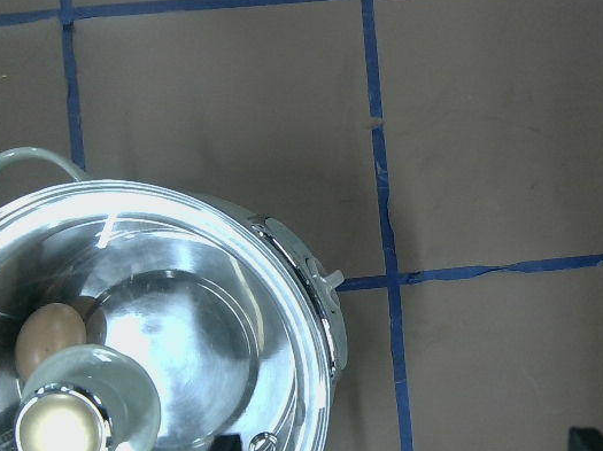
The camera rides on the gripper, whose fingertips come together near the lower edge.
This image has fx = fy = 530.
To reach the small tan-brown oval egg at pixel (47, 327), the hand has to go left.
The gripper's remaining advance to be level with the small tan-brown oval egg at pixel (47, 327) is 8 in.
